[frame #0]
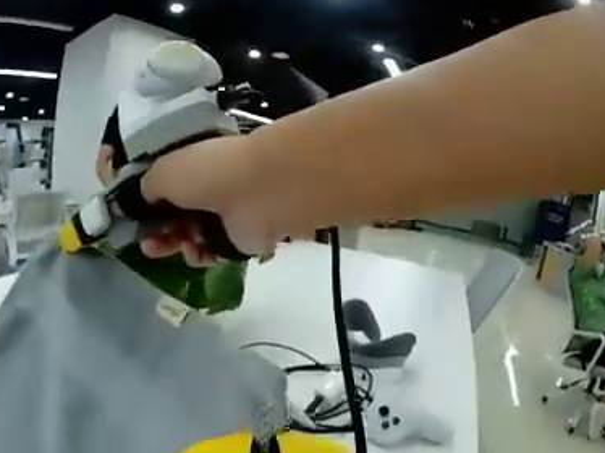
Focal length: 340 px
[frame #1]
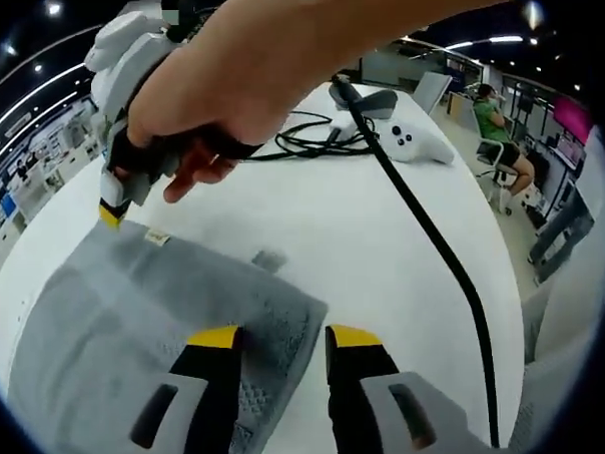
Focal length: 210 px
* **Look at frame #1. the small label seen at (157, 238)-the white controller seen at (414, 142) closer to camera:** the small label
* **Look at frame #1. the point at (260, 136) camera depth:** 10 cm
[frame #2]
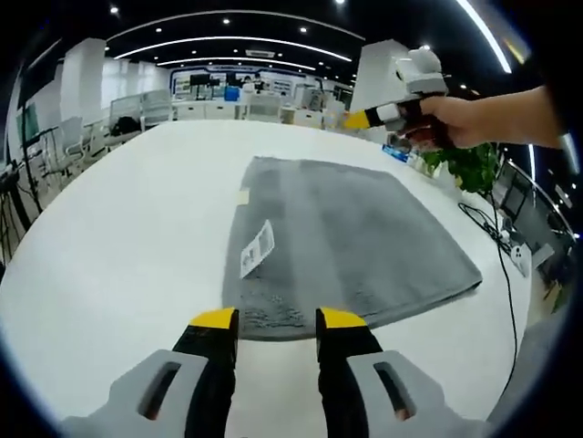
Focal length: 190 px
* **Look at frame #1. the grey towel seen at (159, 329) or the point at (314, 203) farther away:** the point at (314, 203)
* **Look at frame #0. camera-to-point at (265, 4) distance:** 294 cm
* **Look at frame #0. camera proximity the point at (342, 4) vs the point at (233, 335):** the point at (233, 335)
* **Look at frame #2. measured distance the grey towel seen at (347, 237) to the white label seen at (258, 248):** 12 cm
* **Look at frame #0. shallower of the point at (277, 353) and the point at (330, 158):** the point at (330, 158)
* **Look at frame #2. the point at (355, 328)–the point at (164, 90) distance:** 284 cm
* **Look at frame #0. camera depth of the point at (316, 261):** 136 cm
